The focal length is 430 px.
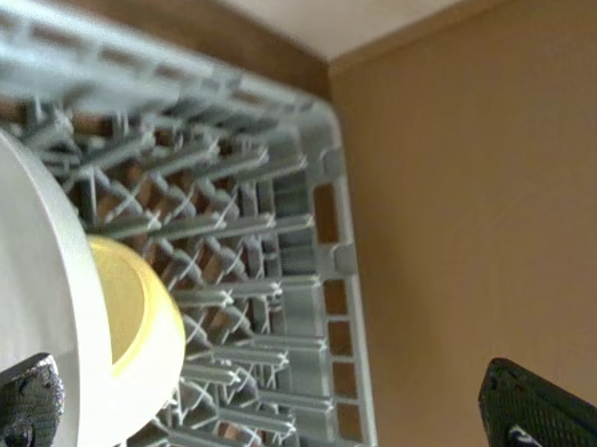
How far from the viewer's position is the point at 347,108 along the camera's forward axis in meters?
0.613

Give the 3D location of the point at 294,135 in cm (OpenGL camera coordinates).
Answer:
(-0.5, 9.4, -46.1)

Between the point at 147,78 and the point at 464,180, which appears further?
the point at 464,180

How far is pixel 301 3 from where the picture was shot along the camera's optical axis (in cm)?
49.5

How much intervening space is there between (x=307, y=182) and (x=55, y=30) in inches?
11.24

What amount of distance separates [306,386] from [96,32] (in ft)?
1.223

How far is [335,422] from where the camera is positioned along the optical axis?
424 mm

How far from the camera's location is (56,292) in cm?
13.5

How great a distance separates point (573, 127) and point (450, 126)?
0.124m

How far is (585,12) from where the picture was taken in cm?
46.9

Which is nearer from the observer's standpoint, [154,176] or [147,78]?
[147,78]

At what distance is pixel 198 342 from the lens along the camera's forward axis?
0.386 m

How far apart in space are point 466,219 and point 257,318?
0.888 ft

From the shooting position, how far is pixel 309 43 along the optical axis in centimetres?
58.1

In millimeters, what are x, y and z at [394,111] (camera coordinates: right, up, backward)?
(124, 147, -576)

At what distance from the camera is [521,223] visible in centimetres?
49.3

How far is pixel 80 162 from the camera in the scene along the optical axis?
313 millimetres

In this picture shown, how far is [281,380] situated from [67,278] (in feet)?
1.184

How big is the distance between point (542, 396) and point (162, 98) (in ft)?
1.048

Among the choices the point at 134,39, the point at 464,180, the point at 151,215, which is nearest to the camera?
the point at 134,39

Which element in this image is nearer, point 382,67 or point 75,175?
point 75,175

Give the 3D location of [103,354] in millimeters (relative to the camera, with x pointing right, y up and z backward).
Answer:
(-64, -43, -138)

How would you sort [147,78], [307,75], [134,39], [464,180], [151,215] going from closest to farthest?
[134,39], [147,78], [151,215], [464,180], [307,75]
